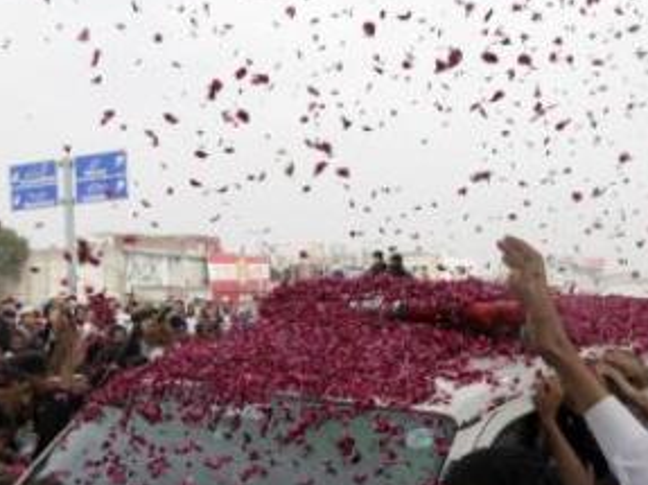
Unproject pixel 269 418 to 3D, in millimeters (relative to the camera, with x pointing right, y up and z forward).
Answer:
(-183, -595, 3400)

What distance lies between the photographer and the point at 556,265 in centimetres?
981

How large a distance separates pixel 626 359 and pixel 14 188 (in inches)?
909

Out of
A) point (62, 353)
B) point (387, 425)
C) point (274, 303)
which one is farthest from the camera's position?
point (62, 353)

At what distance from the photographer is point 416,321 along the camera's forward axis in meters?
4.28

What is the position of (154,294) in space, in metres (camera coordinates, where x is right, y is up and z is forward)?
(-7.33, -2.29, 44.27)

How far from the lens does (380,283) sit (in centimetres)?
491

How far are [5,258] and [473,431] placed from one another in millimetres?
60984

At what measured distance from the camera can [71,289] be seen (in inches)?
764

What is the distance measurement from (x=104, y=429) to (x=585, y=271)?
8659 mm

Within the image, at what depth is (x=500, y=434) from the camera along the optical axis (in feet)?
10.6

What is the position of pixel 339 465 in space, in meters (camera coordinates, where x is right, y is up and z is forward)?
(0.05, -0.70, 3.14)

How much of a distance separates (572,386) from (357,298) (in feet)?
7.00

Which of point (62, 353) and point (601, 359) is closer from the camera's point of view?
point (601, 359)

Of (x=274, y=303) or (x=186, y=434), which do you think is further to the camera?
(x=274, y=303)

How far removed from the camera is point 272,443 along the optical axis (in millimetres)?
3320

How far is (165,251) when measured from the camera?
154 feet

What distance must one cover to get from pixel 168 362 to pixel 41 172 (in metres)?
21.9

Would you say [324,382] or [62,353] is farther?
[62,353]

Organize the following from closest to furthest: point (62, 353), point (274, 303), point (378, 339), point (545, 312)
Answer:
point (545, 312), point (378, 339), point (274, 303), point (62, 353)

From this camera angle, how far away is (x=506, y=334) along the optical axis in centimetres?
408

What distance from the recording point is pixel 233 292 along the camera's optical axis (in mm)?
39665

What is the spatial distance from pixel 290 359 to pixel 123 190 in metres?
20.9
